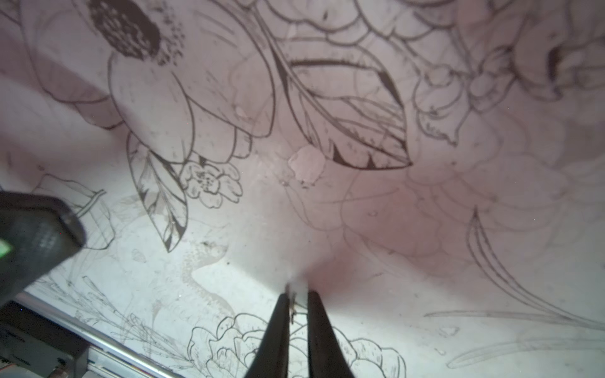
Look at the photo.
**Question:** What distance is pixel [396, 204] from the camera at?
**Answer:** 7 centimetres.

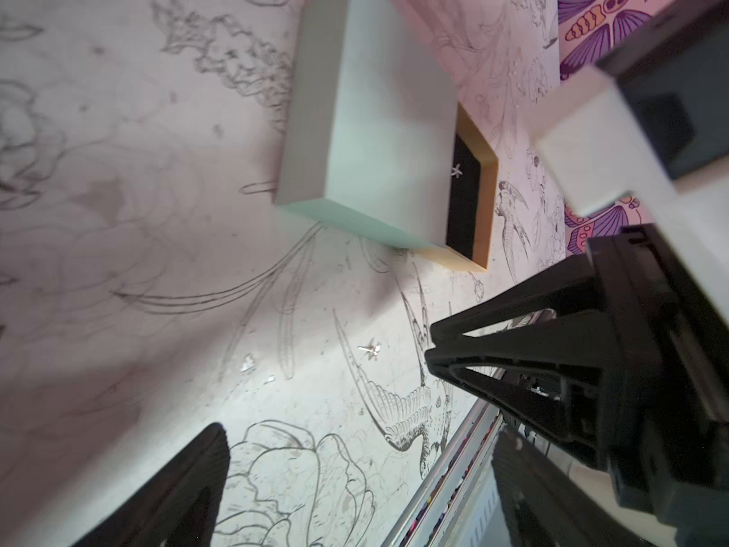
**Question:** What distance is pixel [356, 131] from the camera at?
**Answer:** 13 centimetres.

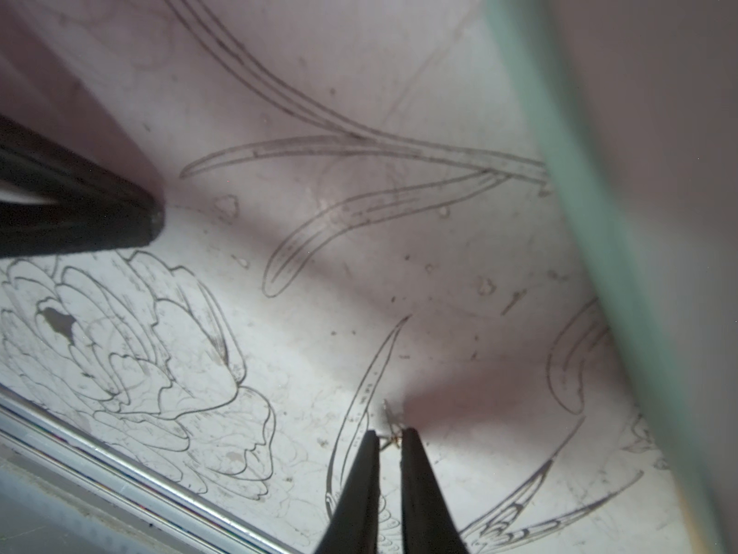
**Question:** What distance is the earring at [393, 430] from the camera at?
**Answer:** 10 centimetres.

